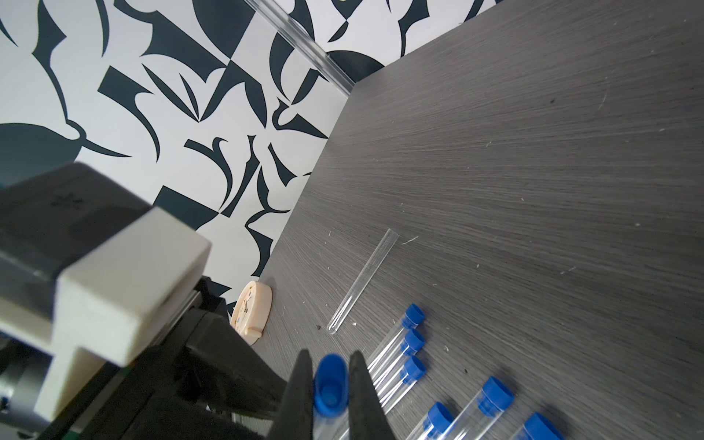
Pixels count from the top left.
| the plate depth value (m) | Not found. |
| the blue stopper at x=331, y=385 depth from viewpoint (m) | 0.075 |
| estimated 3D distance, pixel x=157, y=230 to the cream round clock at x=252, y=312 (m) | 0.473 |
